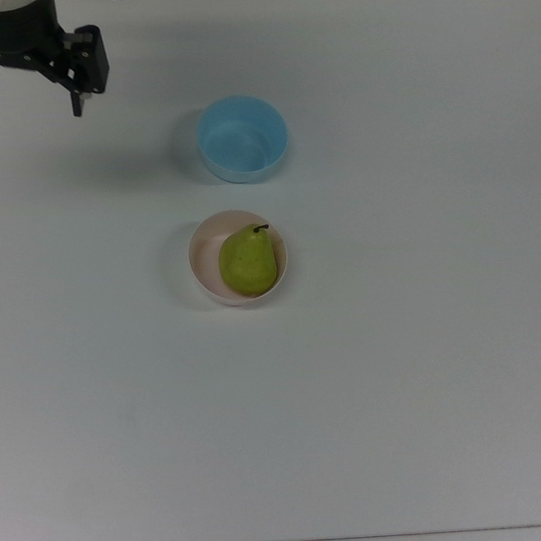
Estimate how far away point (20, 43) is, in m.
0.578
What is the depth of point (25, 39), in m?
0.575
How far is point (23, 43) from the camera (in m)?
0.579
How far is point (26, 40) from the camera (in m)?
0.577
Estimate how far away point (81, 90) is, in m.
0.656
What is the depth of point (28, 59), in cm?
61.5
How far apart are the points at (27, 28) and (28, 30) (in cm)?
0.2
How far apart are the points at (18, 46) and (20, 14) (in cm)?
3.4
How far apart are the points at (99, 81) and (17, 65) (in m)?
0.073
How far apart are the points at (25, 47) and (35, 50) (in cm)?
3.6
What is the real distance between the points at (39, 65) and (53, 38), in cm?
3.0
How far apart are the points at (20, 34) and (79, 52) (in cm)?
5.8
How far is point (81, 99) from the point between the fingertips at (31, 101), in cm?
5.8
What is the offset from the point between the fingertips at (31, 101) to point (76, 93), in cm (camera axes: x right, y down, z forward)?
4.9, 0.1, -4.3
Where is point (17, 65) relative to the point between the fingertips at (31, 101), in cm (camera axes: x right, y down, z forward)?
0.0, -1.9, -6.6
